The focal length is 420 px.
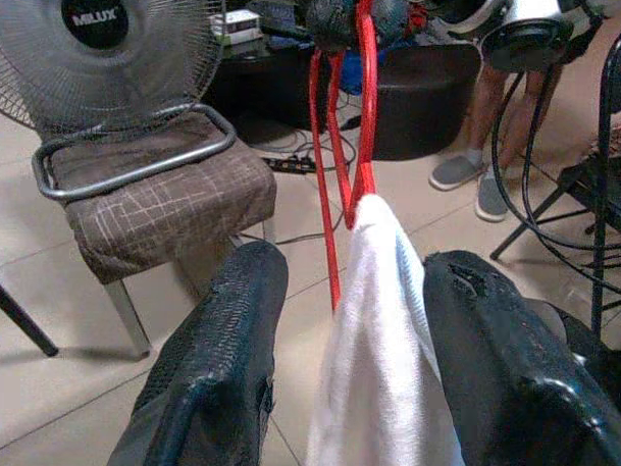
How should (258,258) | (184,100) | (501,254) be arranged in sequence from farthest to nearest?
(501,254) → (184,100) → (258,258)

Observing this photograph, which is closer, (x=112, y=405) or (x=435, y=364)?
(x=435, y=364)

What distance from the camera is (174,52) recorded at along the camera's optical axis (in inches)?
32.16

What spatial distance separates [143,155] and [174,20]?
28.6 cm

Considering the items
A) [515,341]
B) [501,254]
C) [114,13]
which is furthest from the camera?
[501,254]

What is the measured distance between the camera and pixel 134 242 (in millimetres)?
789

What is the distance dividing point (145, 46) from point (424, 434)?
2.778 feet

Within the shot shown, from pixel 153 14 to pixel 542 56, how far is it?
27.04 inches

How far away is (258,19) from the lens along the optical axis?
1.36 m

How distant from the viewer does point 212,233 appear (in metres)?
0.90

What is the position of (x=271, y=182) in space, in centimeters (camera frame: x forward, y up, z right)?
(92.2, 11.3, -8.5)

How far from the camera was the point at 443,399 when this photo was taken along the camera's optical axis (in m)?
0.09

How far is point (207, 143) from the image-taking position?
3.043 feet

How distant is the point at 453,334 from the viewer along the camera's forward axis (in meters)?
0.08

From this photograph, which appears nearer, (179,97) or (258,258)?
(258,258)

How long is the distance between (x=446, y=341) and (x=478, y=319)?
0.02 meters

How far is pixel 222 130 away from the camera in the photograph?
3.148ft

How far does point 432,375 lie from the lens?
3.65 inches

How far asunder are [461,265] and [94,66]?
0.87 m

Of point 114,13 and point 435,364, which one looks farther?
point 114,13

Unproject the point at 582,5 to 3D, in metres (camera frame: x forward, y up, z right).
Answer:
(0.277, 0.156, 0.187)

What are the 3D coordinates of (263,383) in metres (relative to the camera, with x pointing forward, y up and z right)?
(0.072, -0.026, -0.008)

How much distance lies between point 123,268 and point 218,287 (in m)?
0.81
